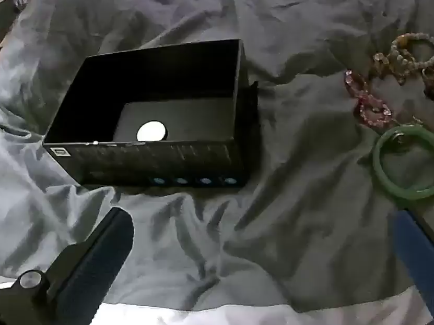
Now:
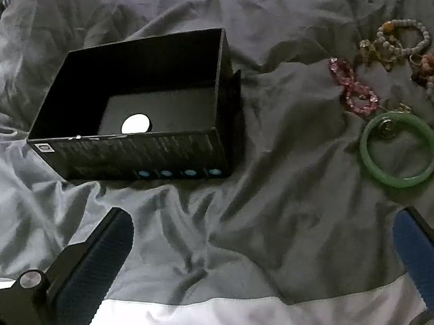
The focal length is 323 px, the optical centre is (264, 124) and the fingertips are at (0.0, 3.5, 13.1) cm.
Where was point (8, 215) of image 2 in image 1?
[20, 217]
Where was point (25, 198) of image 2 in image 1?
[39, 200]
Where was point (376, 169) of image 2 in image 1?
[388, 182]
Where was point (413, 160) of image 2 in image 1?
[424, 173]
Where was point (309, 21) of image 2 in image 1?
[325, 33]
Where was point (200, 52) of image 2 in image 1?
[217, 62]
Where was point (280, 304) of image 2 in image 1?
[291, 312]
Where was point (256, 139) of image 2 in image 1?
[272, 149]
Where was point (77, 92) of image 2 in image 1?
[93, 97]
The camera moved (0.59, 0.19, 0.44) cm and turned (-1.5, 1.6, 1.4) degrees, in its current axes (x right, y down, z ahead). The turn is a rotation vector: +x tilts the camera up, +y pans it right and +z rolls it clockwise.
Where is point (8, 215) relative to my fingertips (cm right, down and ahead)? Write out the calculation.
In image 1: (20, 217)
Lens distortion: too large to triangulate
Depth by eye ≈ 21.8 cm
Right of the camera ≈ -23.6 cm
Down from the camera ≈ 8.4 cm
Offset = (right, down, depth) − fingertips = (-23.6, 8.4, 21.8) − (0.0, 3.5, 13.1) = (-23.6, 4.9, 8.7) cm
Between the fingers? no
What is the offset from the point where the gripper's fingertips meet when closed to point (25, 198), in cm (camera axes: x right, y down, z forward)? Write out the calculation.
In image 1: (39, 200)
Lens distortion: too large to triangulate
Depth by eye ≈ 22.9 cm
Right of the camera ≈ -21.7 cm
Down from the camera ≈ 6.8 cm
Offset = (right, down, depth) − fingertips = (-21.7, 6.8, 22.9) − (0.0, 3.5, 13.1) = (-21.7, 3.3, 9.8) cm
Between the fingers? no
